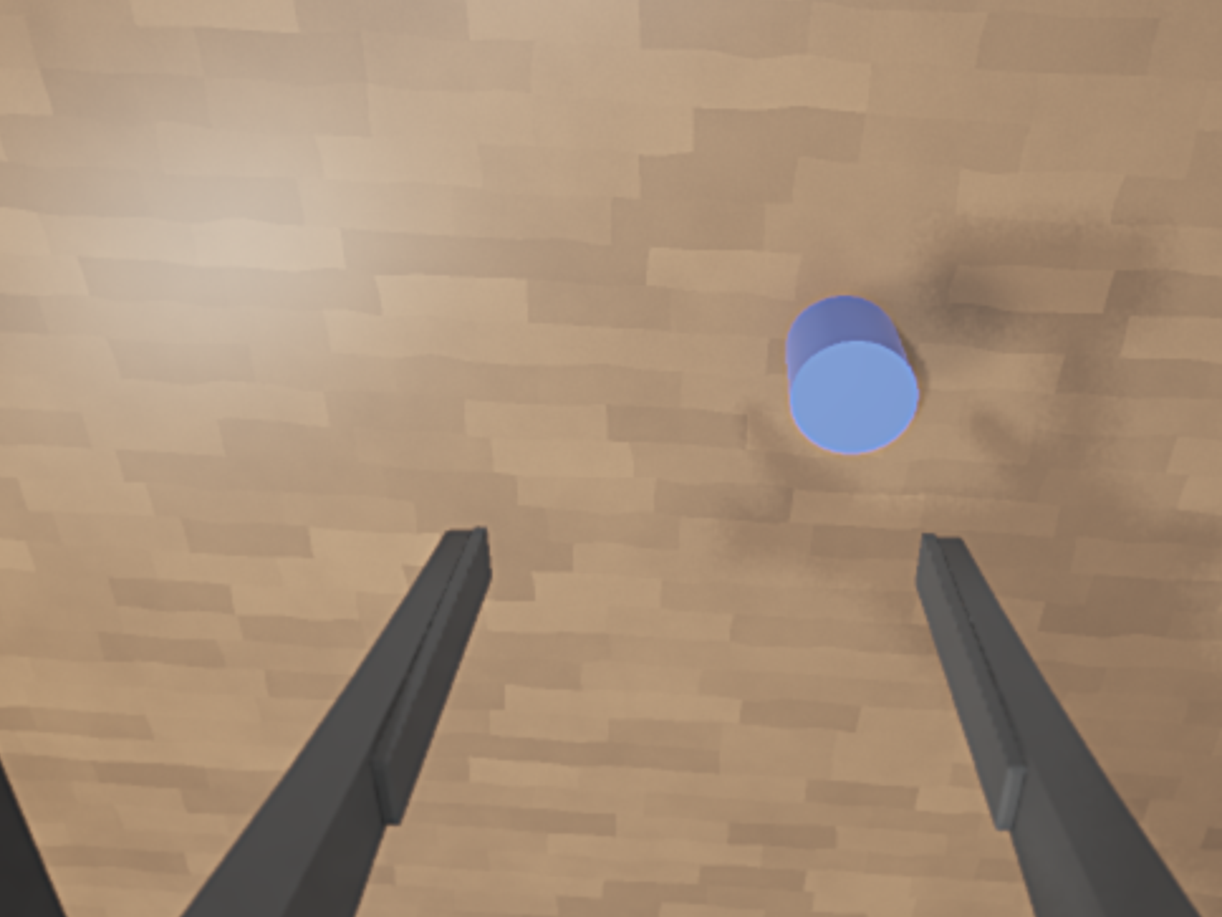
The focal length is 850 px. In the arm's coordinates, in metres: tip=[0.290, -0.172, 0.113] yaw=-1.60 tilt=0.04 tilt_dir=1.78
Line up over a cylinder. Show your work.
Cylinder: pixel (849, 375)
Where the gripper would land: (729, 250)
Gap right in the picture ~ 0.032 m
Gap up in the picture ~ -0.022 m
Picture right, in the arm's axes = (cos(yaw), sin(yaw)) = (cos(-1.60), sin(-1.60)) = (-0.029, -1.000)
Picture up, in the arm's axes = (-sin(yaw), cos(yaw)) = (1.000, -0.029)
Move = gap right * picture right + gap up * picture up = 0.032 * (-0.029, -1.000) + (-0.022) * (1.000, -0.029) = (-0.023, -0.031) m
Goal = tip + move = (0.290, -0.172) + (-0.023, -0.031) = (0.267, -0.203) m
Distance to move = sqrt((-0.023)**2 + (-0.031)**2) = 0.039 m
Lined up before the move (within 0.02 m)? 0.039 >= 0.02, so no
